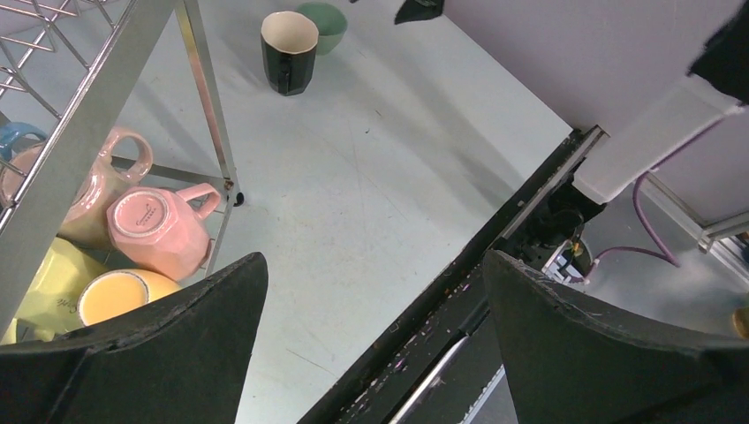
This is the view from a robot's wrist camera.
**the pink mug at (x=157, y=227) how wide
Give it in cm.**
9.3cm

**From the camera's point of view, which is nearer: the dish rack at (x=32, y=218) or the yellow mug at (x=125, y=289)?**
The dish rack

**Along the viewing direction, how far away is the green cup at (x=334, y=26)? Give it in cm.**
67.7cm

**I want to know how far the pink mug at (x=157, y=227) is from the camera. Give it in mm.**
351mm

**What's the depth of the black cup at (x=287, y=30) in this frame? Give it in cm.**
57.2cm

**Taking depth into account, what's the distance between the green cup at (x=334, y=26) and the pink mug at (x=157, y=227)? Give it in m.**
0.493m

